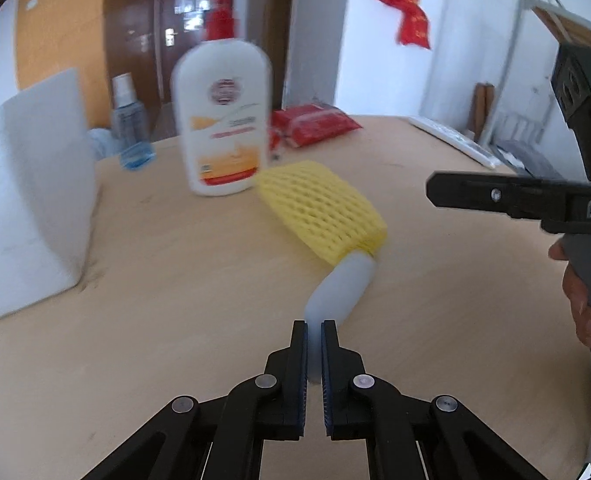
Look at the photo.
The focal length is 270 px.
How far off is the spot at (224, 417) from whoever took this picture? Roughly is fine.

It's about 0.06 m away.

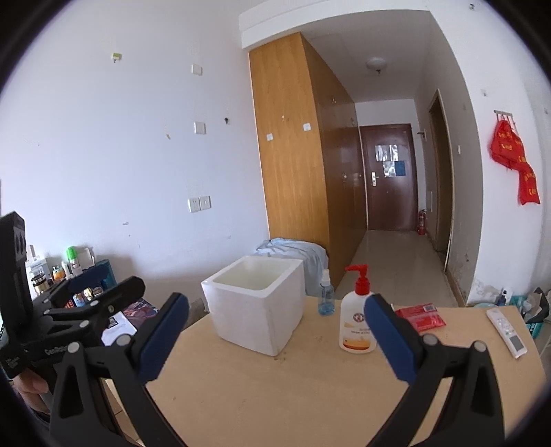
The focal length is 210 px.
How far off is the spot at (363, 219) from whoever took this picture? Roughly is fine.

It's about 3.45 m away.

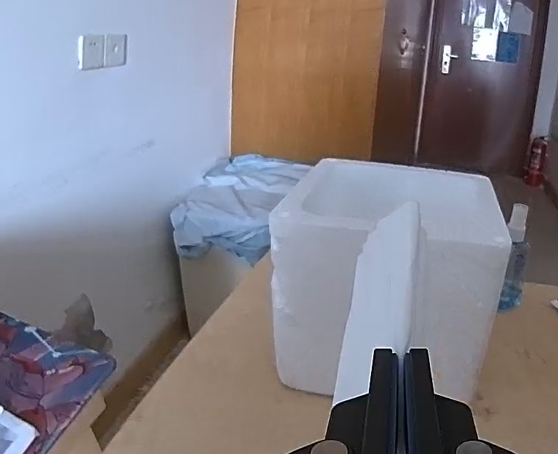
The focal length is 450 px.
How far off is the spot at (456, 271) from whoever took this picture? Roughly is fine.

It's about 0.29 m away.

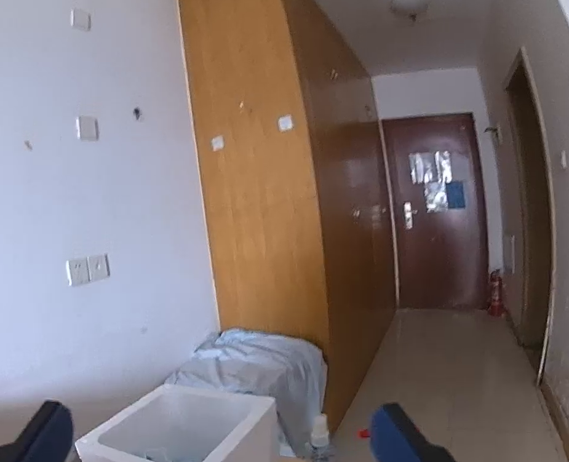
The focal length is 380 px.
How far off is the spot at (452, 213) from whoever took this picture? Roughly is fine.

It's about 3.69 m away.

